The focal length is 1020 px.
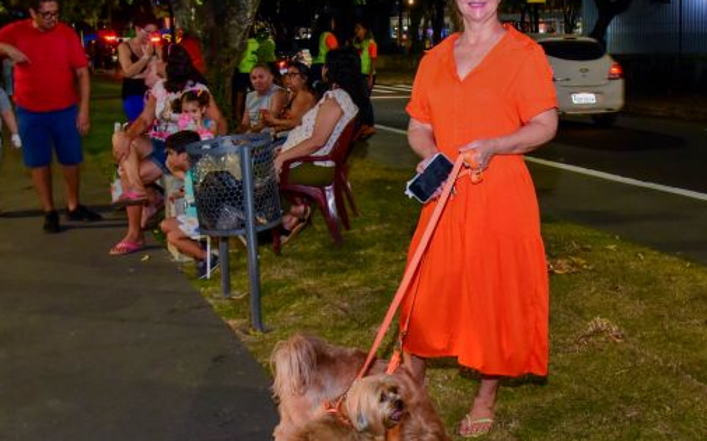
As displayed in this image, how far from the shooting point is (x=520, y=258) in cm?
411

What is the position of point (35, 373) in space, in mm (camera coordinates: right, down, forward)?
(-1719, 826, 5563)

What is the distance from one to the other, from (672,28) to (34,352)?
88.3 ft

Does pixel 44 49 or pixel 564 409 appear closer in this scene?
pixel 564 409

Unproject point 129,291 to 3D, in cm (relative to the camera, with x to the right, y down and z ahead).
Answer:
(-155, 50, 713)

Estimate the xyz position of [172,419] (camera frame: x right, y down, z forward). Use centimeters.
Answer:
(-85, 94, 485)

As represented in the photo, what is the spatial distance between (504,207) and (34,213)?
7.26 metres

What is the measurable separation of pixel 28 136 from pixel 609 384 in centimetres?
615

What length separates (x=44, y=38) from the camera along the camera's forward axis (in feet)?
29.8

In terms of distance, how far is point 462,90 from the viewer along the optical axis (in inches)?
158

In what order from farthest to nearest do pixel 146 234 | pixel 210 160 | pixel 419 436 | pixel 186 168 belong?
pixel 146 234 > pixel 186 168 > pixel 210 160 > pixel 419 436

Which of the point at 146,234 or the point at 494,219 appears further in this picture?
the point at 146,234

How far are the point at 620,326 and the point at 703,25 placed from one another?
26617 mm

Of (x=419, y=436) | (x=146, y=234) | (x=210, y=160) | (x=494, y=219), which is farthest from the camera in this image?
(x=146, y=234)

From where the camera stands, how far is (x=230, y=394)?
5138 mm

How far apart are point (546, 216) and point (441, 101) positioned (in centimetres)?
578

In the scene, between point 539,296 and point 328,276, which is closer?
point 539,296

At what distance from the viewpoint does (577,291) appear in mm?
6663

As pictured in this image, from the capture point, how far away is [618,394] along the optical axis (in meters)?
4.86

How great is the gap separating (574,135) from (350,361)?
1343 cm

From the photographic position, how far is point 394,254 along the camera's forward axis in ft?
25.9

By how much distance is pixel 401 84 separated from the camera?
106 feet

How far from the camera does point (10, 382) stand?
5427 millimetres
